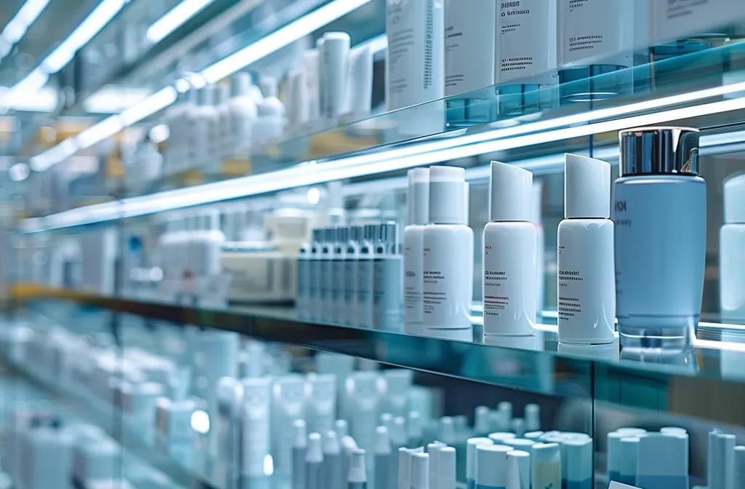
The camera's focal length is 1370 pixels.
- What is the distance between the camera and the silver bottle cap at x=659, y=151 in meters? Digits only.
= 0.967
- Estimate how far from the lens the blue frosted bottle at x=658, y=239 is. (Unit: meters) Digits only.
= 0.959
- Quick one: how much further out is the row of small bottles at x=352, y=276 than the white skincare tube at x=586, y=255 in meters? Digits only.
= 0.374
- What's the z-distance of the white bottle cap at x=586, y=187 from the camera in meters? Digits only.
= 1.040
- Figure out whether the spot at x=498, y=298 or the spot at x=244, y=410 is nearer the camera.
= spot at x=498, y=298
- what is distance of the spot at x=644, y=382 to the camera
(Unit: meters) Digits only.
= 0.888
